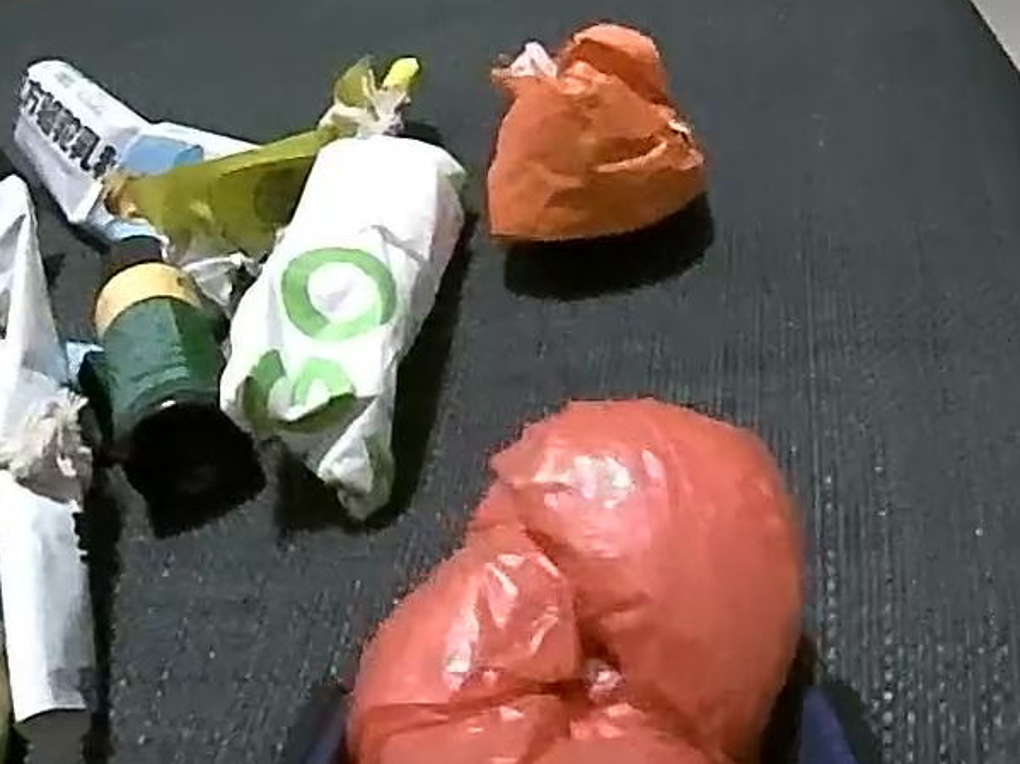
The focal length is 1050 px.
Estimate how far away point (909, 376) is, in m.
0.17
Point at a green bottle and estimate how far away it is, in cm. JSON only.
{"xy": [159, 370], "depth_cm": 16.9}
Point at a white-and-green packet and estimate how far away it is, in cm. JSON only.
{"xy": [340, 311], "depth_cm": 16.7}
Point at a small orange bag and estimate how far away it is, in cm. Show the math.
Location: (594, 140)
Opposite edges: (497, 139), (689, 125)
Size in pixels = √((689 - 497)² + (139 - 125)²) = 193 px
Physical size ≈ 3.6 cm
Distance from the camera = focal length × physical size / size in pixels = 1050 × 3.6 / 193 = 19.6 cm
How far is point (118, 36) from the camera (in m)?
0.38
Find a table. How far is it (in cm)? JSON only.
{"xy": [927, 302], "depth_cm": 18.2}
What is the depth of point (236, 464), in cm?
18.2
